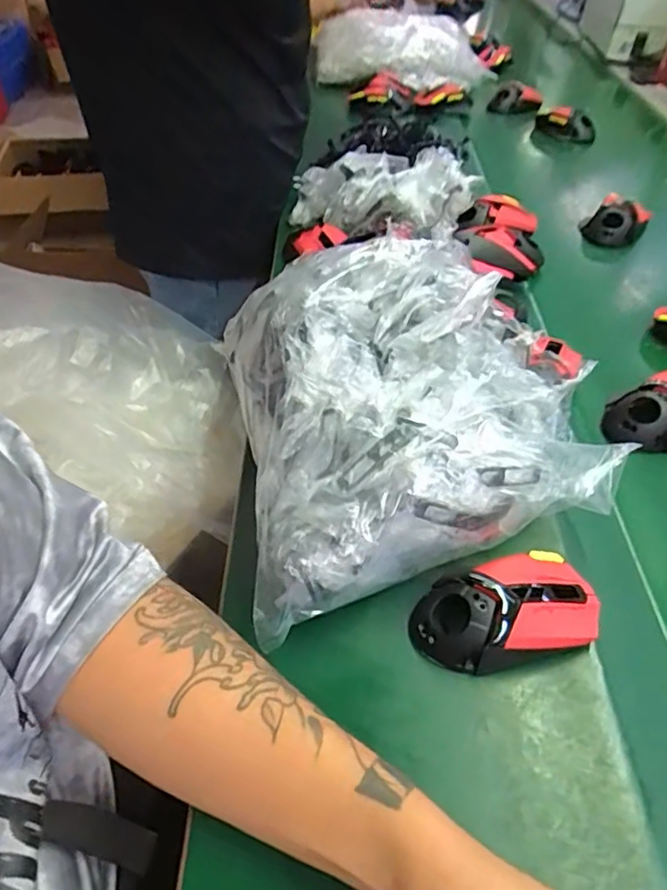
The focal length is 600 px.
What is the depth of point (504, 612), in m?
0.378
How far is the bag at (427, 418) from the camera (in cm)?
44.7
